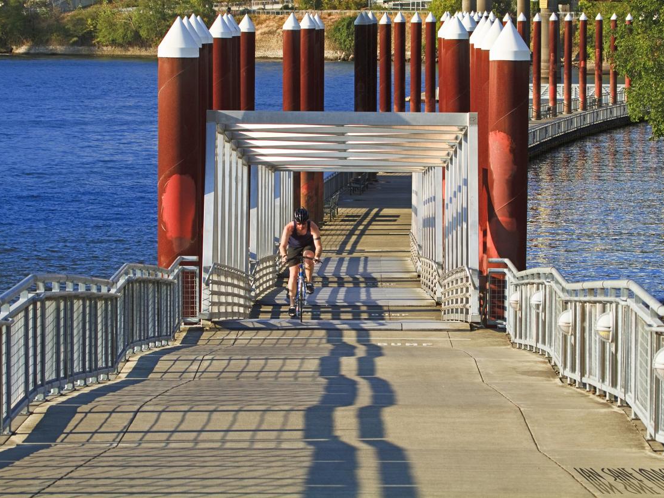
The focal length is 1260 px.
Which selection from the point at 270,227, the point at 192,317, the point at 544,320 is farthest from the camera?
the point at 270,227

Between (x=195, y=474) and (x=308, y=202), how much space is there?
1053 inches

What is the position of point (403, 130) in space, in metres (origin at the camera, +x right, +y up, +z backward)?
(1.06, 1.76, -18.76)

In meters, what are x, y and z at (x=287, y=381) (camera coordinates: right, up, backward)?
(-0.38, -1.13, -10.78)

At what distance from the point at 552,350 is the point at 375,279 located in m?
13.5

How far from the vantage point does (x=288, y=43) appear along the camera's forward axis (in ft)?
107

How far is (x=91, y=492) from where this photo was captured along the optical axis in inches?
241

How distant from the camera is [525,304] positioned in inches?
565

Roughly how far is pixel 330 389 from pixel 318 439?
2.25 meters

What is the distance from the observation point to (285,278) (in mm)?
26603

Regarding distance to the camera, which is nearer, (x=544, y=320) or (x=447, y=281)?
(x=544, y=320)

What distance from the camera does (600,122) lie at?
7157 cm

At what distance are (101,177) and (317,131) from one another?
4172 centimetres

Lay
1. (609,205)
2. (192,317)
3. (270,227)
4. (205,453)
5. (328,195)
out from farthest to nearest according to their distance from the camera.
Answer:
(609,205), (328,195), (270,227), (192,317), (205,453)

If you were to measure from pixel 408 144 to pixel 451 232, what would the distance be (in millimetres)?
1580

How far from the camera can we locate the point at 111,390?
10015 mm

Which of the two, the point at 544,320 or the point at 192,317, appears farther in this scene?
the point at 192,317

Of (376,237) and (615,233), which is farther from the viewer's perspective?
(615,233)

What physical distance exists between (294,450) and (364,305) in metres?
13.0

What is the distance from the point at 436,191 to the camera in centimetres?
2386

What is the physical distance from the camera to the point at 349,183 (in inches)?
1653

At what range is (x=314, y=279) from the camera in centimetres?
2530

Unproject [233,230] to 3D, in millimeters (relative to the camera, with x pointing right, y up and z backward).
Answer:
(-1534, 294, -19576)
